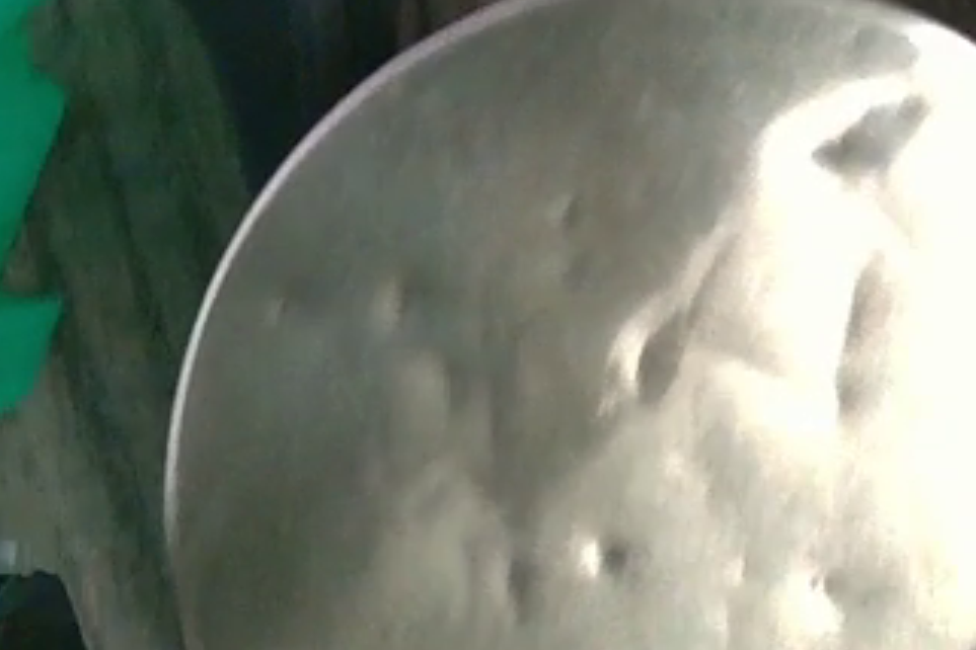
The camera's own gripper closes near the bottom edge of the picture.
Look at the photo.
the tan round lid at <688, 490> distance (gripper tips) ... 0.5 inches
